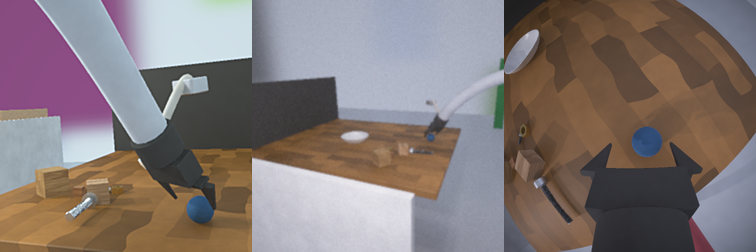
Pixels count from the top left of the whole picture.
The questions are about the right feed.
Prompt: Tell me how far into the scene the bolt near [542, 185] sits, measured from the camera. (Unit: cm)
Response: approximately 18.7 cm

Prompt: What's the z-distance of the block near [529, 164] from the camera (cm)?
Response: approximately 17.0 cm

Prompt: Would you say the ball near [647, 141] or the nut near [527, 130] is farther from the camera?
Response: the nut

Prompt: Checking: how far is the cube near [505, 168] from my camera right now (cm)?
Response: approximately 20.3 cm

